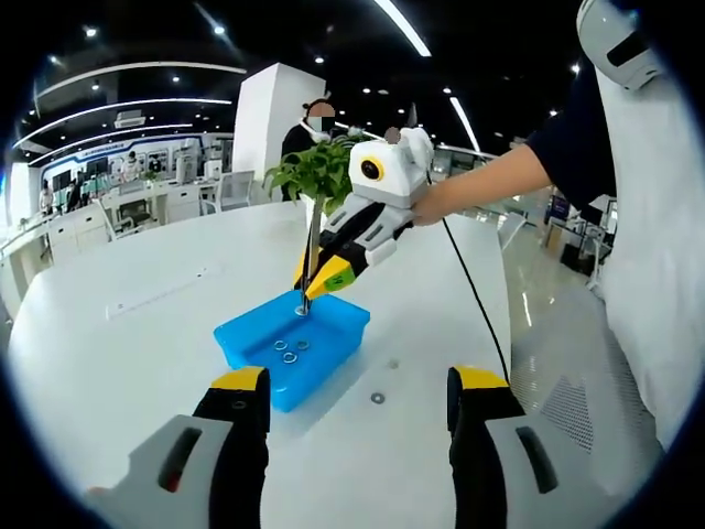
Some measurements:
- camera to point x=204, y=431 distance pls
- It's roughly 46 millimetres from the lens.
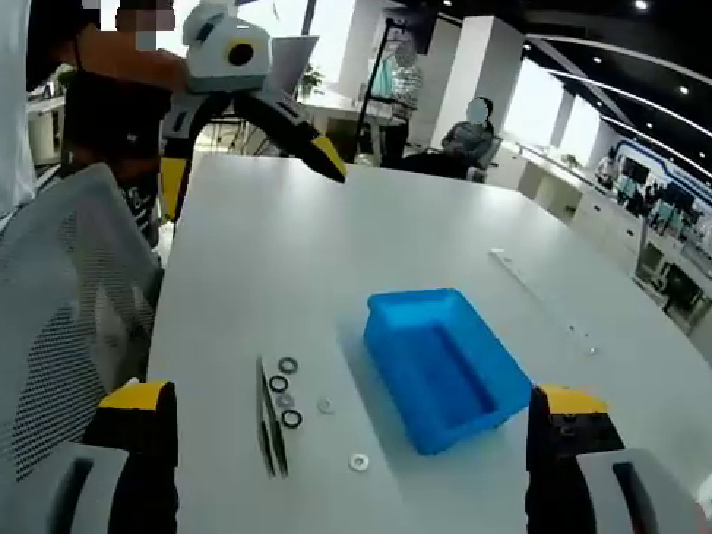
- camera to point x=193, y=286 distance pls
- It's roughly 332 millimetres from the lens.
